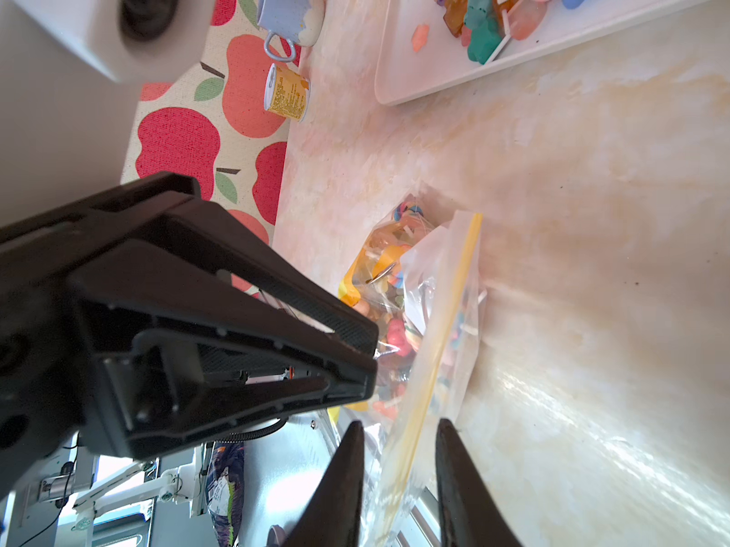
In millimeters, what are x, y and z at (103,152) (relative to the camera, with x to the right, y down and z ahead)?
(-77, -34, 99)

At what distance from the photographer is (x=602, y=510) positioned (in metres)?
0.127

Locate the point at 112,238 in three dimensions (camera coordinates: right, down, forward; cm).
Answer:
(-6.5, -0.9, 8.7)

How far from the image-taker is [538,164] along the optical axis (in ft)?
0.538

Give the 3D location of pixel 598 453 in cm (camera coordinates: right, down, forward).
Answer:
(10.6, 7.6, 13.0)

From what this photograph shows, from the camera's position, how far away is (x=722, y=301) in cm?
9.9

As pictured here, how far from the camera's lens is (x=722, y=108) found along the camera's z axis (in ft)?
0.330

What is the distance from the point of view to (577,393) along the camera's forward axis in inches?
5.48

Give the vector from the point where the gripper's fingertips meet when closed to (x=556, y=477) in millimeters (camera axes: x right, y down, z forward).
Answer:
(84, 46, 49)

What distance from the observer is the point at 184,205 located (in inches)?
4.31

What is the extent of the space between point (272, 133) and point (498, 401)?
699mm

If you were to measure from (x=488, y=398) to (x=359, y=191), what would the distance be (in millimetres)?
249

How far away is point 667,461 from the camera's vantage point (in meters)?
0.110

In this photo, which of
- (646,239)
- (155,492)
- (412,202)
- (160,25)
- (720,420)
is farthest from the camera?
(155,492)

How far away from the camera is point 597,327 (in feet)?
0.438

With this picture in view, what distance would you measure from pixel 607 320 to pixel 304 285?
0.134m

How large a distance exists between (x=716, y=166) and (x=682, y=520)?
12.5 cm

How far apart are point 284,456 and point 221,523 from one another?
12.66 inches

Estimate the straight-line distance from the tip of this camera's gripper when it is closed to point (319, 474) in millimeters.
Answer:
343

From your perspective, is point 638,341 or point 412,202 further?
point 412,202

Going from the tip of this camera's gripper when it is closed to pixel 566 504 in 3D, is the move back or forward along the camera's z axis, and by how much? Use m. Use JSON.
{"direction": "forward", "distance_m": 0.044}

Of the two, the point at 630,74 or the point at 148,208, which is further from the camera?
the point at 630,74

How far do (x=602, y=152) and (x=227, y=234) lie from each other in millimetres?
168

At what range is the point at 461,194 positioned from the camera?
0.214 m

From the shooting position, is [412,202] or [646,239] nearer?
[646,239]

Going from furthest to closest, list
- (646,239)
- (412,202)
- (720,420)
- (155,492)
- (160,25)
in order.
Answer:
1. (155,492)
2. (412,202)
3. (646,239)
4. (720,420)
5. (160,25)

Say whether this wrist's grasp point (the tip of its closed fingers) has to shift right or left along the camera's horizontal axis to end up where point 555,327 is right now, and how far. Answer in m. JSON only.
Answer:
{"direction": "right", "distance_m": 0.088}
